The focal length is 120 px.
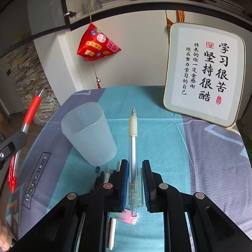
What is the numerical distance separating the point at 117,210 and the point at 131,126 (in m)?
0.096

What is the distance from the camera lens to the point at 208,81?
20.9 centimetres

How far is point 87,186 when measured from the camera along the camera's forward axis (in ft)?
0.618

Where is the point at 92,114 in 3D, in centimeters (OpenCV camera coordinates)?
(-5.7, -2.1, 20.1)

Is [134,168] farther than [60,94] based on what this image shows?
No

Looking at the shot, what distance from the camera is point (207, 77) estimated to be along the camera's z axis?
0.207 metres

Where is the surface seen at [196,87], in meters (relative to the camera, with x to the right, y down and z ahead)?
(0.159, -0.092, 0.231)

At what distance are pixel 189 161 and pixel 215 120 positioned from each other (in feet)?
0.427

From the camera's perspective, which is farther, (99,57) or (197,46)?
(99,57)

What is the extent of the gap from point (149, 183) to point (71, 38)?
0.756 m

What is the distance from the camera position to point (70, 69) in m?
0.602

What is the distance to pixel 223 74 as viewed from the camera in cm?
18.1

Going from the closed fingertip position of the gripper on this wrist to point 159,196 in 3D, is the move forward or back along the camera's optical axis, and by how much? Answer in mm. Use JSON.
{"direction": "back", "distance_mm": 57}

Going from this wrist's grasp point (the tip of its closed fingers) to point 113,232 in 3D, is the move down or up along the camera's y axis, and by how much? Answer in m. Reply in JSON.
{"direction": "down", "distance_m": 0.111}

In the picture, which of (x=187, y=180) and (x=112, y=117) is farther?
(x=112, y=117)

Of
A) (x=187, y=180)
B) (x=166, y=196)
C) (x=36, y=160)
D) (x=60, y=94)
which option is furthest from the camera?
(x=60, y=94)

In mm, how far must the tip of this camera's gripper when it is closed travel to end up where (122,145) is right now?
118

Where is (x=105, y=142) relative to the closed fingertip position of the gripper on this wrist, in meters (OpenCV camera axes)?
(-0.045, -0.016, 0.064)

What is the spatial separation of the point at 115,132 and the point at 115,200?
0.677 ft

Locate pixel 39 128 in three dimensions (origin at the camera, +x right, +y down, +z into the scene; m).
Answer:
(-1.182, 0.017, 1.320)

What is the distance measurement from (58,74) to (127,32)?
489 mm

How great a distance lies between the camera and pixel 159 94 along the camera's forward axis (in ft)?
1.148

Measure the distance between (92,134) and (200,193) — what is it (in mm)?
148

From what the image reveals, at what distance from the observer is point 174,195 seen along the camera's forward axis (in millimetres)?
63

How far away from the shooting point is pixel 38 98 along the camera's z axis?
0.117 m

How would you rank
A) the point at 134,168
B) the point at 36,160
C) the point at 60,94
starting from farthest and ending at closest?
the point at 60,94, the point at 36,160, the point at 134,168

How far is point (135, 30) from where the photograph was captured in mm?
418
